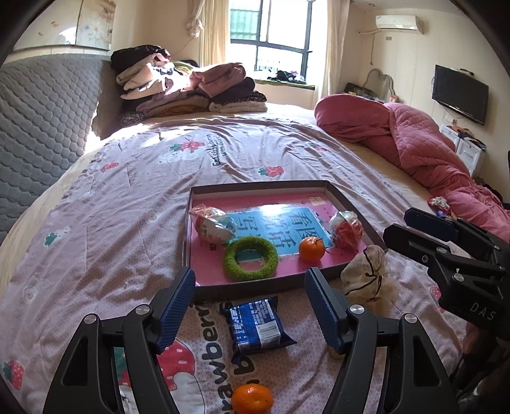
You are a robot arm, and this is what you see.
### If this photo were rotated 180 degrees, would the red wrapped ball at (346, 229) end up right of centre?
no

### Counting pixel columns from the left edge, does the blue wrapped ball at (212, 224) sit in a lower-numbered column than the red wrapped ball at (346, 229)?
yes

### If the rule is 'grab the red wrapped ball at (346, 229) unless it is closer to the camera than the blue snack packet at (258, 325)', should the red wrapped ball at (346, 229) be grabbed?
yes

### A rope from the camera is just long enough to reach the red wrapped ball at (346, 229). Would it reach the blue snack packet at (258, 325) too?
yes

